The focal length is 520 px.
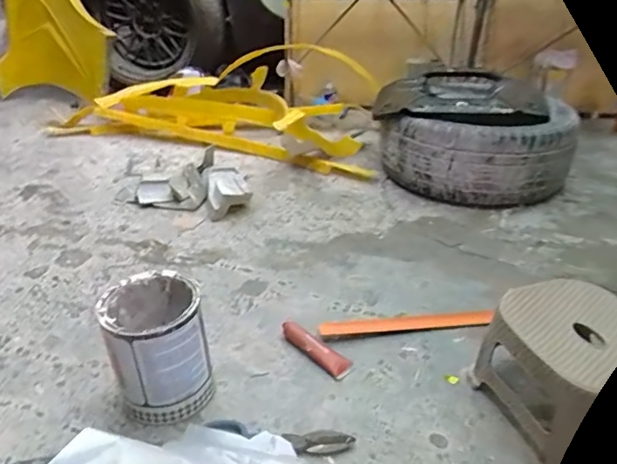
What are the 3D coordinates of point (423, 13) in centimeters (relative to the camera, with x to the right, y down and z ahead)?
(45.2, -85.5, 203.9)

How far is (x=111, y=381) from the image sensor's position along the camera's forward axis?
966 millimetres

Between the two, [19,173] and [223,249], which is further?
[19,173]

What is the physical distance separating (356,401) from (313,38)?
7.058ft

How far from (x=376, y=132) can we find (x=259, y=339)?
1.38 metres

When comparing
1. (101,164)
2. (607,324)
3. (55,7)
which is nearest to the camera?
(607,324)

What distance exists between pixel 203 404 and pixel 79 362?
282mm

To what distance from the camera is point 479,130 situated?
154.1 cm

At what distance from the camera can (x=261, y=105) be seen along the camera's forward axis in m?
2.12

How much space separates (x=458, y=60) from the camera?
218.4 cm

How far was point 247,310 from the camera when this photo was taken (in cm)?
114.7

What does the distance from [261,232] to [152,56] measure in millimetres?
1559

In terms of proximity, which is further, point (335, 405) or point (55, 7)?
point (55, 7)

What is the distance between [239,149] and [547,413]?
1434mm

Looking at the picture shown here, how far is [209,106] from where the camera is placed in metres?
2.19

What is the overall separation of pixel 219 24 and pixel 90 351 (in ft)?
6.00

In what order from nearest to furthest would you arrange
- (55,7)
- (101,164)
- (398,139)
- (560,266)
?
(560,266), (398,139), (101,164), (55,7)

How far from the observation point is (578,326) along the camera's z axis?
0.85 m

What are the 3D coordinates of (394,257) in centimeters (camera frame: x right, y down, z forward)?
(21.7, 6.5, 131.7)

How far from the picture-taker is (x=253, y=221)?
1.49 metres

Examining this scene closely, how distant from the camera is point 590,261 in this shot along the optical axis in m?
1.32

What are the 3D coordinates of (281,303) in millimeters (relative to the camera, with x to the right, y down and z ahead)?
(-63, 163, 1195)
